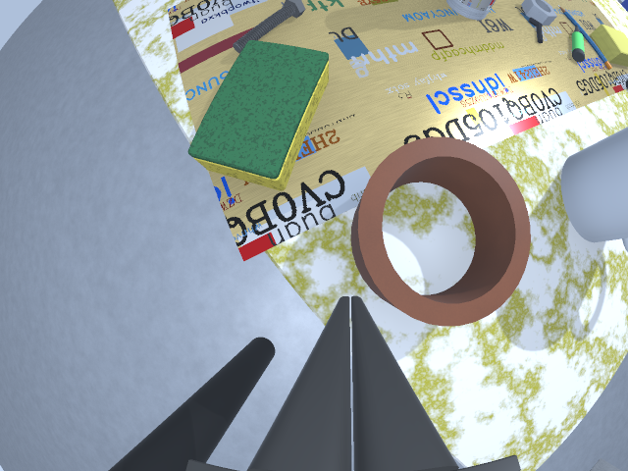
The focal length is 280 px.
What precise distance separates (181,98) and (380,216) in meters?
0.189

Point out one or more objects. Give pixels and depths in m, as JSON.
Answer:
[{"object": "marker", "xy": [578, 45], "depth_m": 0.172}, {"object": "bolt", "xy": [270, 24], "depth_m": 0.189}, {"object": "sponge", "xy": [262, 113], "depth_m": 0.157}, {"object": "hex key", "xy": [538, 28], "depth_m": 0.186}]

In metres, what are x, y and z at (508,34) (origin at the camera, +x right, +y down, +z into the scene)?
(0.194, -0.213, 0.192)

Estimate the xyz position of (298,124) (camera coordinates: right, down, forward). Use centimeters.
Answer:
(-1.0, -6.5, 15.8)

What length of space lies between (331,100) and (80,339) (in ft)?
4.661

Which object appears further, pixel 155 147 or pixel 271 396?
pixel 155 147

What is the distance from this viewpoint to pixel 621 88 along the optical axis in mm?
178

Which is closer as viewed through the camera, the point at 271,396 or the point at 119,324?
the point at 271,396

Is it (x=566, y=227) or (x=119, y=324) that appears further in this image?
(x=119, y=324)

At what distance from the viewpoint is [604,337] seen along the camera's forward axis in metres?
0.153

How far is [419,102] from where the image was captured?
0.186 metres

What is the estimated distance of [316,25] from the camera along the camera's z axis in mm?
200

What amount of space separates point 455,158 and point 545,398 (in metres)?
0.217

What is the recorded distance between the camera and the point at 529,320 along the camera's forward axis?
16.3cm

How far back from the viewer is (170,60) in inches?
8.11

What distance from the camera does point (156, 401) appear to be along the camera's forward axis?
0.881 metres

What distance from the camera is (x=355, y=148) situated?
18.5cm

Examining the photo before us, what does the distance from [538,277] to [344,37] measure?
9.82 inches
